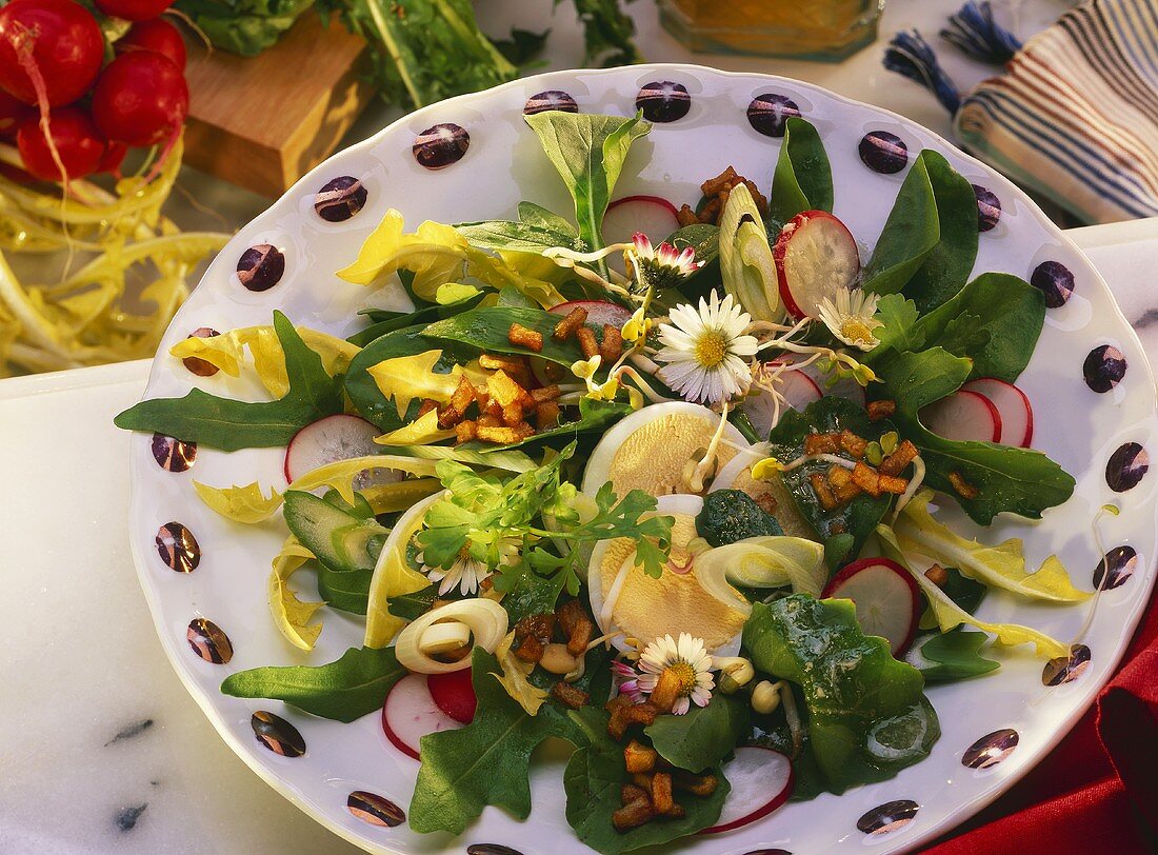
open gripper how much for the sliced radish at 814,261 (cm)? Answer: 2.3
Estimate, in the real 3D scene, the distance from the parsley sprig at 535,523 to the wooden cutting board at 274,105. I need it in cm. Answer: 23.7
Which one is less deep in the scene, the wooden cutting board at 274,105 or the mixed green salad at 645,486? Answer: mixed green salad
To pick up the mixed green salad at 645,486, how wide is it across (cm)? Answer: 20.3
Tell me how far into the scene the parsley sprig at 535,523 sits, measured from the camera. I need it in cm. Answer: 41.4
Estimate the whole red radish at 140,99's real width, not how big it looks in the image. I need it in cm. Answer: 3.0
